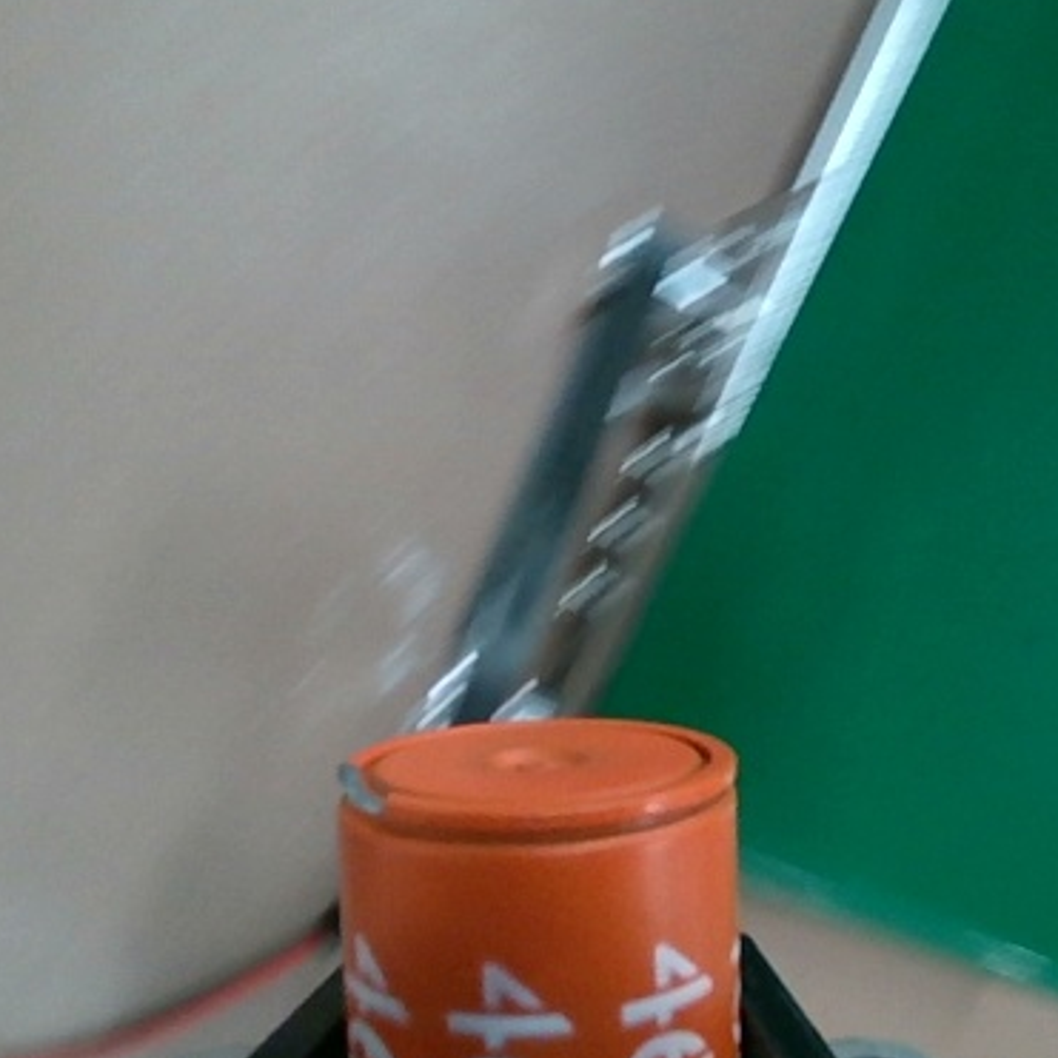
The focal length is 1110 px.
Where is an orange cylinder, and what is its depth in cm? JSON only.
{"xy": [543, 988], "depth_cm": 10.9}
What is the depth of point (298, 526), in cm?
26.2
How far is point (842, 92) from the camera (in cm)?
27.4
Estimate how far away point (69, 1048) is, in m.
0.27
